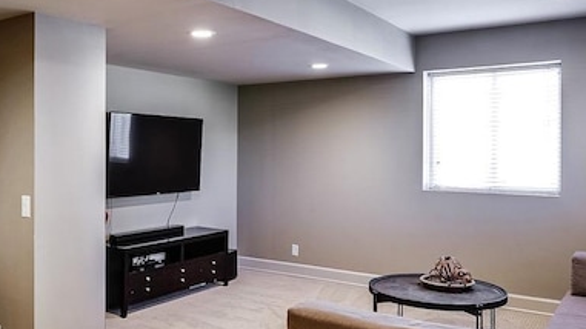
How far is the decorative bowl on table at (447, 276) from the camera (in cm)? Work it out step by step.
Edges: (419, 280), (475, 280)
Actual span ≈ 38.0 cm
Span in pixels = 475 - 419 = 56 px
Focal length ≈ 600 px
Depth = focal length · actual span / span in pixels = 600 · 38.0 / 56 = 407.1 cm
